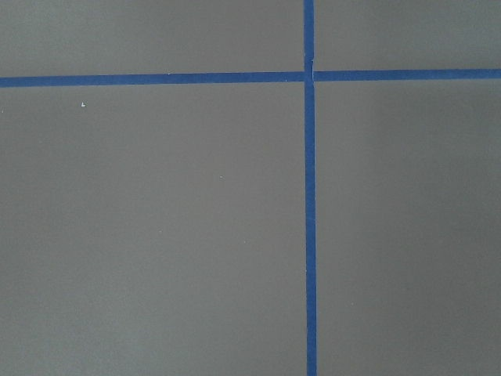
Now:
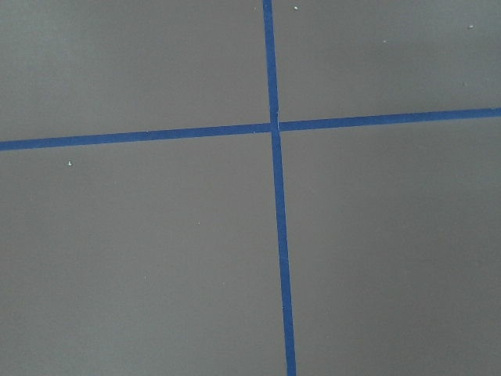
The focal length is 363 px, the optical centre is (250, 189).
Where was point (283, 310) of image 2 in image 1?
[306, 274]
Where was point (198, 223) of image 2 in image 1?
[220, 177]
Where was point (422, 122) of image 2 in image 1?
[469, 79]
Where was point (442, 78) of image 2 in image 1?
[495, 32]
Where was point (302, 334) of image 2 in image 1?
[325, 299]
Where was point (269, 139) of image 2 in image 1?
[302, 89]
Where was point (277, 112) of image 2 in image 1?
[312, 60]
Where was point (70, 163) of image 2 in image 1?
[83, 104]
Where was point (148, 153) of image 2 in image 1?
[169, 97]
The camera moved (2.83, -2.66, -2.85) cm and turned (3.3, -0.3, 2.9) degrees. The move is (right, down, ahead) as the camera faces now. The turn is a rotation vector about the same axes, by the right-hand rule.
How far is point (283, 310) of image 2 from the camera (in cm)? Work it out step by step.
Match in image 1: (306, 274)
Lens distortion: small
With the camera's turn undone = (306, 274) rotated by (-3.3, 0.3, -2.9) degrees = (314, 293)
Shift in x = 314 - 283 = 31 px
Pixels from centre = 314 - 250 = 64 px
Depth = (focal length * move right - pixels from centre * move ahead) / shift = (363 * 2.83 - 64 * (-2.85)) / 31 = (1027.29 - (-182.4)) / 31 = 1209.69 / 31 = 39.0 cm
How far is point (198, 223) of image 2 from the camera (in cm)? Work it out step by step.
Match in image 1: (220, 177)
Lens distortion: small
With the camera's turn undone = (220, 177) rotated by (-3.3, 0.3, -2.9) degrees = (222, 199)
Shift in x = 222 - 198 = 24 px
Pixels from centre = 222 - 250 = -28 px
Depth = (focal length * move right - pixels from centre * move ahead) / shift = (363 * 2.83 - (-28) * (-2.85)) / 24 = (1027.29 - 79.8) / 24 = 947.49 / 24 = 39.5 cm
